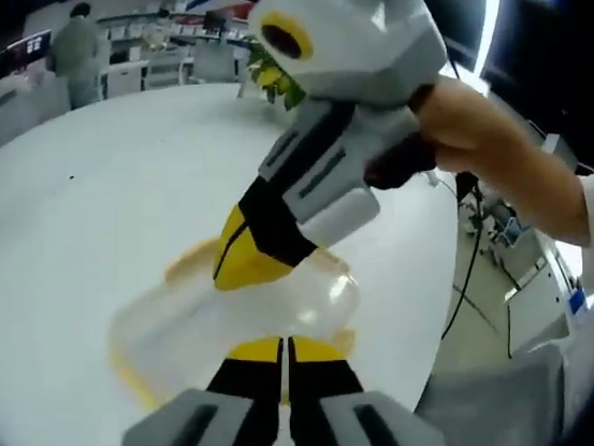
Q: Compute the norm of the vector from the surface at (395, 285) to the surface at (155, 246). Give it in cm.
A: Around 32 cm, point to point.
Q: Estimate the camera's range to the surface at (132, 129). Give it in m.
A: It's about 0.41 m away.
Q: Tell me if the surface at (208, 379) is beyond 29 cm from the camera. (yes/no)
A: No.
